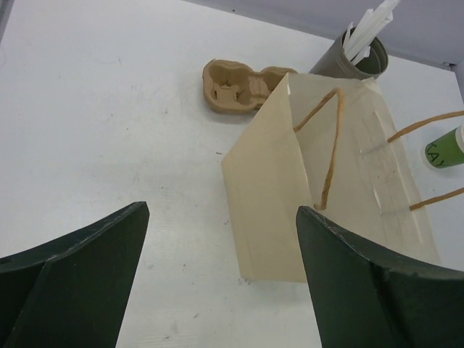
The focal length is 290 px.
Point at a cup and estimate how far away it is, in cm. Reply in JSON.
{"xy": [444, 152], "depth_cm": 63.1}
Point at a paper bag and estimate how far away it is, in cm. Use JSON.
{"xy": [276, 167], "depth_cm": 31.2}
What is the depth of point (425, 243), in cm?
28.6
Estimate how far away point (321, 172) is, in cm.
43.5
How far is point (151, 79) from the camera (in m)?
0.544
